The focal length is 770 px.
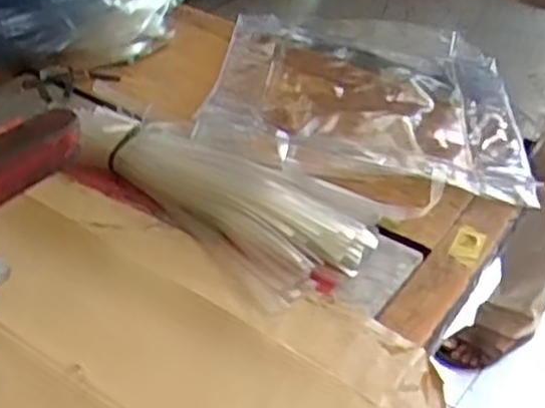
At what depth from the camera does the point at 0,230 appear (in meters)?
0.495

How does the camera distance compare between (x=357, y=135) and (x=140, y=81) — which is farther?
(x=140, y=81)

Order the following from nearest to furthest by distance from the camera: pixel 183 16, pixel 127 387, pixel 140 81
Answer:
pixel 127 387 → pixel 140 81 → pixel 183 16

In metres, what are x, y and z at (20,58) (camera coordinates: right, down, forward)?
(-0.229, -0.132, 0.688)

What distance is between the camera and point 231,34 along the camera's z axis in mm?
806

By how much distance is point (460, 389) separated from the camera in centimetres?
161.5

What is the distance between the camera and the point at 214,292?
1.563ft

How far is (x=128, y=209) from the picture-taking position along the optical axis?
544 millimetres

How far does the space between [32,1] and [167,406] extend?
42.0 cm

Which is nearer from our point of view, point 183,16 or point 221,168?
point 221,168

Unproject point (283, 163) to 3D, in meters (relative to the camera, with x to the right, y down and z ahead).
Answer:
(0.008, -0.030, 0.581)

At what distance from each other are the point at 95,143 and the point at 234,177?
0.353 feet

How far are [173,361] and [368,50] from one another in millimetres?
495

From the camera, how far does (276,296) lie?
1.592ft

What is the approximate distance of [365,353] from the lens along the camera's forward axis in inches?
18.15

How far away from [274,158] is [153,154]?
9.1cm

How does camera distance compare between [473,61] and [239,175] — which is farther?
[473,61]

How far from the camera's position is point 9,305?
452mm

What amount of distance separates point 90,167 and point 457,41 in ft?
1.526

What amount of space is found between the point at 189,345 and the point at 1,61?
0.376 meters

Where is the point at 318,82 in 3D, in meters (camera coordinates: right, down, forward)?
(0.044, -0.117, 0.743)

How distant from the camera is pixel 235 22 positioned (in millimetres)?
819

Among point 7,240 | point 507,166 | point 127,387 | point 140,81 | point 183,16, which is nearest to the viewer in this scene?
point 127,387
